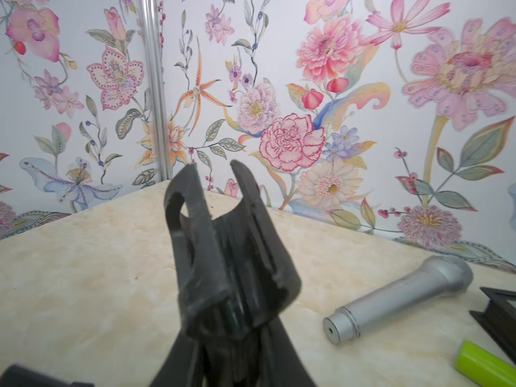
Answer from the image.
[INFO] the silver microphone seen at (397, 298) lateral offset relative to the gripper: 21 cm right
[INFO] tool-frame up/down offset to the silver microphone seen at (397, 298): 15 cm down
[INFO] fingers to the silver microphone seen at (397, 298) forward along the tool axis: 12 cm
